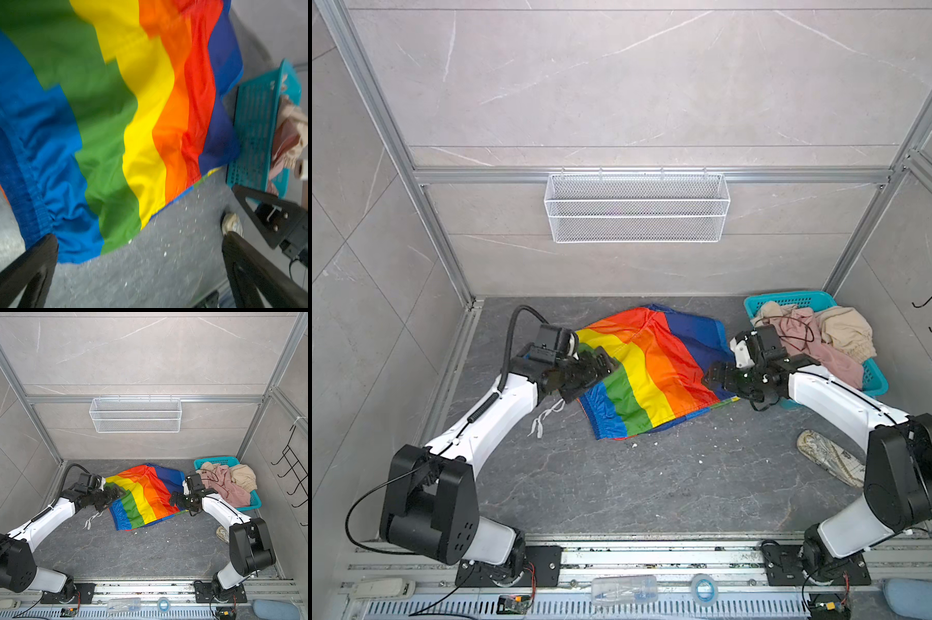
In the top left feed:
### How much approach distance remains between the fingertips and the rainbow shorts located at (108, 120)? Reply in plain English.
Roughly 0.117 meters ahead of the tips.

### Should the end effector go left or right so it's aligned with the rainbow shorts located at (108, 120)? Reply in plain English.
I'm going with left.

